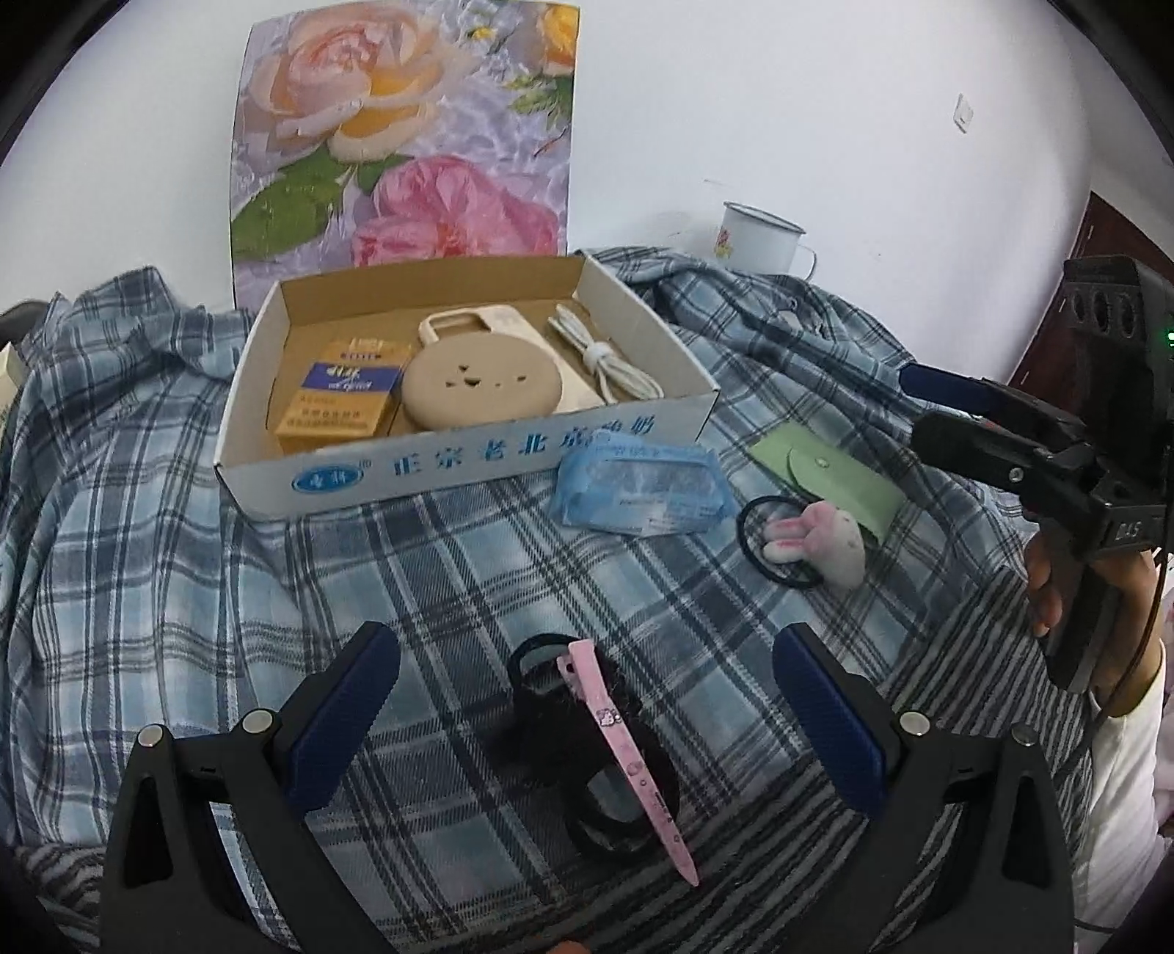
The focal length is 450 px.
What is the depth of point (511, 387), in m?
0.21
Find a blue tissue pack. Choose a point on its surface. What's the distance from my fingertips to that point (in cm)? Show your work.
Where the fingertips would meet: at (586, 612), depth ≈ 13.1 cm
Blue tissue pack: at (617, 485), depth ≈ 18.2 cm
Forward = object depth - fingertip depth = 18.2 - 13.1 = 5.1 cm
Right of the fingertips ≈ 1.3 cm
Down from the fingertips ≈ -3.9 cm
Total distance = √(forward² + right² + down²) = √(5.1² + 1.3² + (-3.9)²) = 6.6 cm
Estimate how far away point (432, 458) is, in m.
0.18
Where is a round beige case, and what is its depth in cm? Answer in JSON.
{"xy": [470, 379], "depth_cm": 21.4}
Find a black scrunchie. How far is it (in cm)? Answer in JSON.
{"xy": [560, 743], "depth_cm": 13.0}
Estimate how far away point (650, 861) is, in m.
0.11
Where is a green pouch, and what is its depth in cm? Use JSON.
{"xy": [789, 452], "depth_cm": 25.4}
